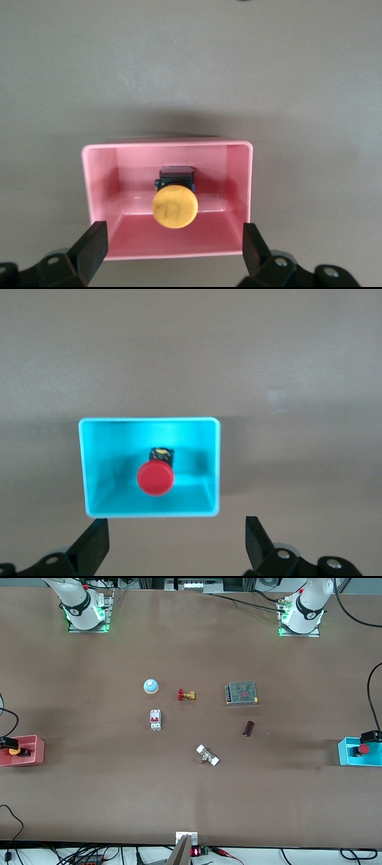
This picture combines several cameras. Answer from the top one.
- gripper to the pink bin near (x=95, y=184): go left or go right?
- Left
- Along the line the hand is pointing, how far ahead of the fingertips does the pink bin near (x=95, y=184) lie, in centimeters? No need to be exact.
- 4 centimeters
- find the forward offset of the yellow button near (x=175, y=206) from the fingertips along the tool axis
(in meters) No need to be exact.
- 0.03 meters
